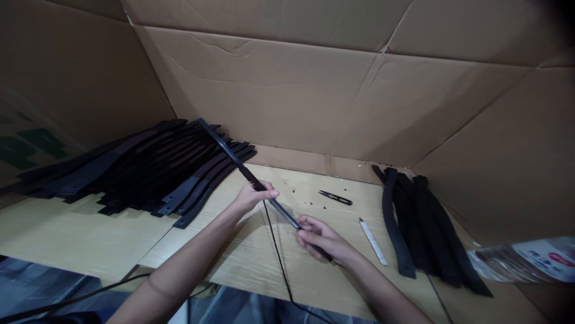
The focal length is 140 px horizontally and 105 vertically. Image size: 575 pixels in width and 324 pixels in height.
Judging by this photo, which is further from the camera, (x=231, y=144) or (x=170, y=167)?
(x=231, y=144)

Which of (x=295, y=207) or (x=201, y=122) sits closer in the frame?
(x=201, y=122)

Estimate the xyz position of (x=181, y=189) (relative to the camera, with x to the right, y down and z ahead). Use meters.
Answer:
(-0.275, 0.094, 0.369)

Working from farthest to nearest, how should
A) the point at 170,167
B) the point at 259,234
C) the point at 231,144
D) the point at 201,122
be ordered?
the point at 231,144, the point at 170,167, the point at 259,234, the point at 201,122

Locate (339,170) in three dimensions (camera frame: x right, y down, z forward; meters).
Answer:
(0.209, 0.039, 0.554)

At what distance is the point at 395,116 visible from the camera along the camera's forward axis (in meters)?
0.47

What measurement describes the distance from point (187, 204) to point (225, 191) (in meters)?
0.10

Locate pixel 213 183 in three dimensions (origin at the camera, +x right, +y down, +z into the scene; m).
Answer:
(-0.214, 0.079, 0.412)

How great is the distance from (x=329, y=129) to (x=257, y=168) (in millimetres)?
337

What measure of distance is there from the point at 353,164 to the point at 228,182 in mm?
503

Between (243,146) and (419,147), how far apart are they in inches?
27.20

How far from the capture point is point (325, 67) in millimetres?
423

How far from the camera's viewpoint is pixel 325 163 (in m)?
0.59

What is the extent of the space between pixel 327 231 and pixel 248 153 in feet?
1.45

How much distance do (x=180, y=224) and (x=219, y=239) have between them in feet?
0.43

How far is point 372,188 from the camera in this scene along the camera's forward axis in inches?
19.24

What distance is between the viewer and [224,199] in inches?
15.69

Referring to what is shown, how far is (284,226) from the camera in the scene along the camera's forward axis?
338 mm

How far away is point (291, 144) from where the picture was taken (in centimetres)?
62.0

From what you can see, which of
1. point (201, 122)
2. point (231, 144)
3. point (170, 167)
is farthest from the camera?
point (231, 144)

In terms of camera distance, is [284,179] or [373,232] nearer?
[373,232]

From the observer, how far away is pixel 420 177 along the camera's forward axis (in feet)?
1.67

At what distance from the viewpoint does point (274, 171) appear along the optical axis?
51.0cm
